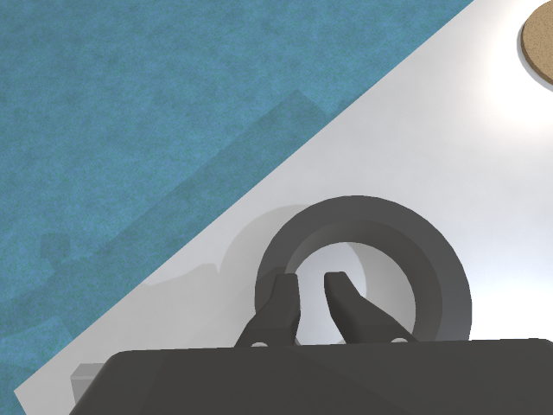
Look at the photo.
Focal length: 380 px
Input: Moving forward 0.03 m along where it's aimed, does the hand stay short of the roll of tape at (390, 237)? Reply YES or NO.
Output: YES
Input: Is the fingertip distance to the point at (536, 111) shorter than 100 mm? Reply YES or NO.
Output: NO
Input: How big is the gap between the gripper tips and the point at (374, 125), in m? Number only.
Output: 0.154
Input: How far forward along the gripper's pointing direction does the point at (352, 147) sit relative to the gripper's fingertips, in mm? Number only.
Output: 125
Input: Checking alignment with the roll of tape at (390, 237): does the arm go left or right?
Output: right
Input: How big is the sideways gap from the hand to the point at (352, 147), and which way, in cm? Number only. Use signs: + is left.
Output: -3.7
